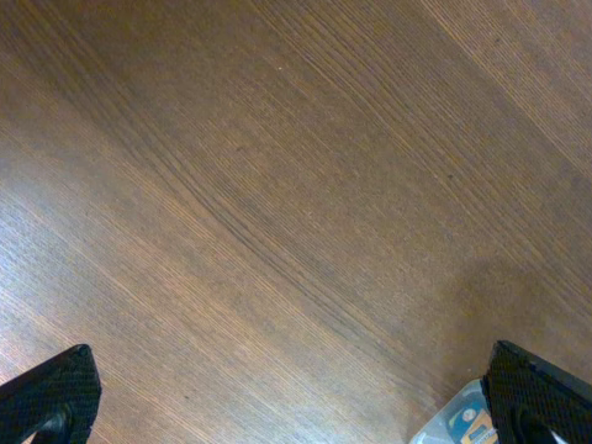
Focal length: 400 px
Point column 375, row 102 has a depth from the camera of 0.369m.
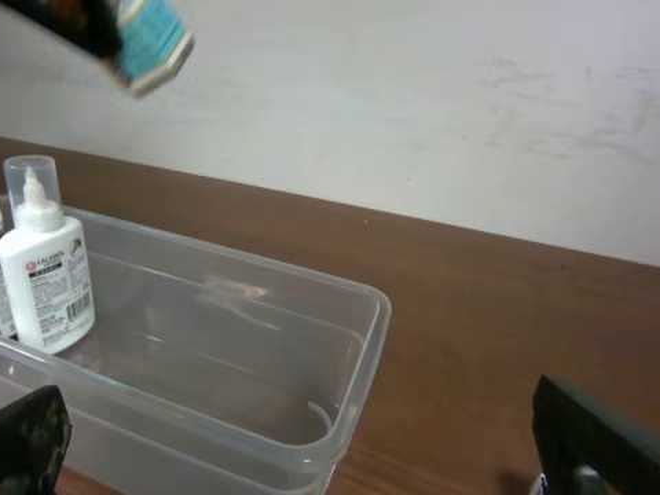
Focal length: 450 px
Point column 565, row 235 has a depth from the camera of 0.596m.
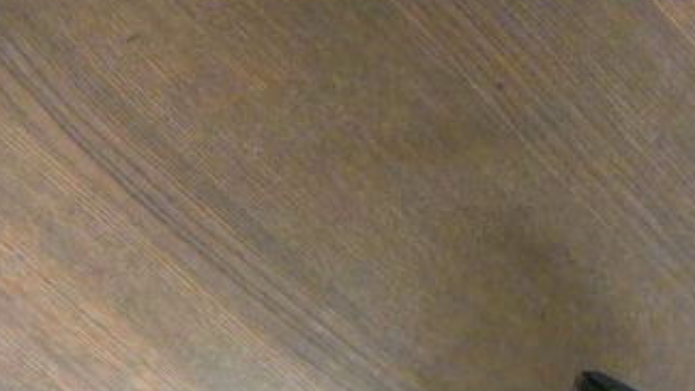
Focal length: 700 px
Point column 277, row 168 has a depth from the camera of 0.378m.
